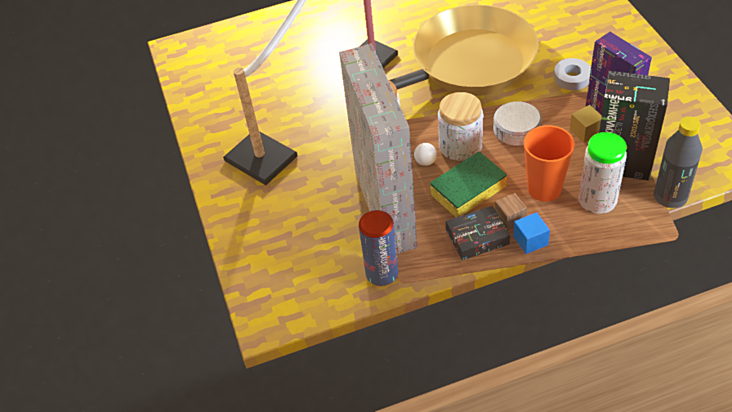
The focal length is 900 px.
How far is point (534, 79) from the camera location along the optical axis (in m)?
1.71

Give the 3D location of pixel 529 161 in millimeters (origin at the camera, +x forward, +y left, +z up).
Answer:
(1456, -265, 72)

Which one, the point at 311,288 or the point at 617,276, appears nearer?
the point at 311,288

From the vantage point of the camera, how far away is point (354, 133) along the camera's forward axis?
1.46 meters

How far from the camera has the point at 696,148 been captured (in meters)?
1.39

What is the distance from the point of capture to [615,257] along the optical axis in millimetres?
2433

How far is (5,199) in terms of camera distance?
2.76m

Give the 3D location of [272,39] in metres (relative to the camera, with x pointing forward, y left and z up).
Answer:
(1.513, 0.157, 0.279)

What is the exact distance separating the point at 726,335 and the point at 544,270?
1.40m

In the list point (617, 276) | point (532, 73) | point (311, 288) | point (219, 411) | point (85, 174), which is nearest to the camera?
point (311, 288)

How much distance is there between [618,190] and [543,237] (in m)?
0.15

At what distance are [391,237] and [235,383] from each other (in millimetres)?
1075

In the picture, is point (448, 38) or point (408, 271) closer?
point (408, 271)

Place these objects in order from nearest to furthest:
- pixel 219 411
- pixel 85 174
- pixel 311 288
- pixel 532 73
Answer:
pixel 311 288 → pixel 532 73 → pixel 219 411 → pixel 85 174

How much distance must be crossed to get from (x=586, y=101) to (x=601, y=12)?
28.1 centimetres

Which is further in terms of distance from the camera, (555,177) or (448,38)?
(448,38)

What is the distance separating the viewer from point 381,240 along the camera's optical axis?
1.34 metres

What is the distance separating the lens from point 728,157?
1.55 metres

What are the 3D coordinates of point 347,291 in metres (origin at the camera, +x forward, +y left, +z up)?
(1.440, 0.029, -0.136)

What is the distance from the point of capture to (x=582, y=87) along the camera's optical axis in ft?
5.53

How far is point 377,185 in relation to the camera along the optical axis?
135.4 centimetres

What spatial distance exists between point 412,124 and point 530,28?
313mm

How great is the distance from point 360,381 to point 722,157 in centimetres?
108.0
